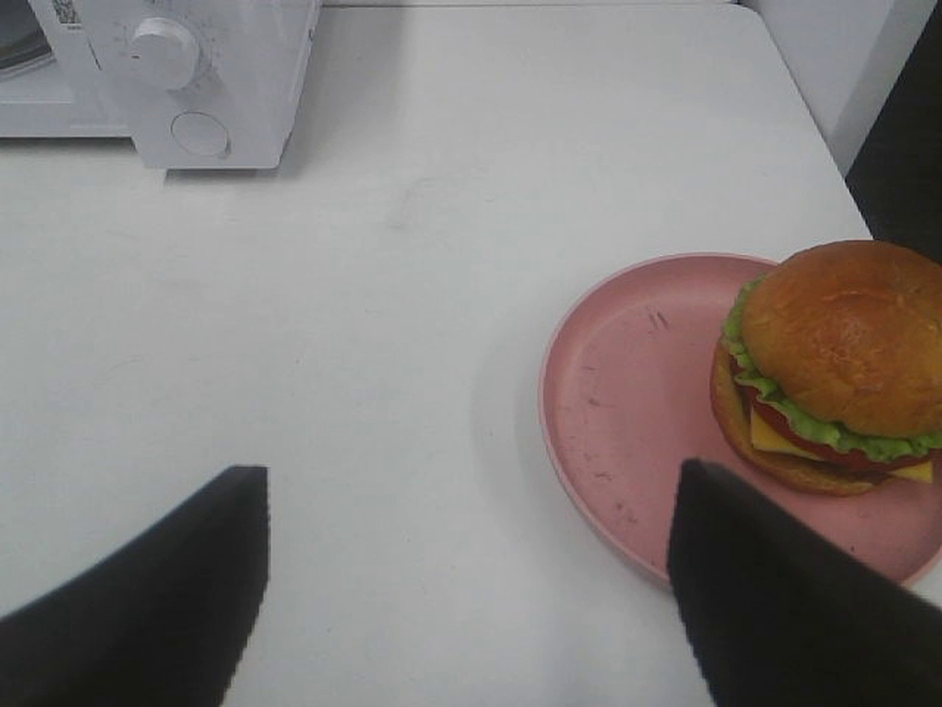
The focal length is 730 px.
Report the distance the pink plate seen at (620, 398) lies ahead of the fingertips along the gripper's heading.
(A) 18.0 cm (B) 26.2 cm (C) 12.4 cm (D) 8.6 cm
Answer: (B)
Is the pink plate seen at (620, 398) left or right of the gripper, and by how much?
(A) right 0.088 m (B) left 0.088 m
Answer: (A)
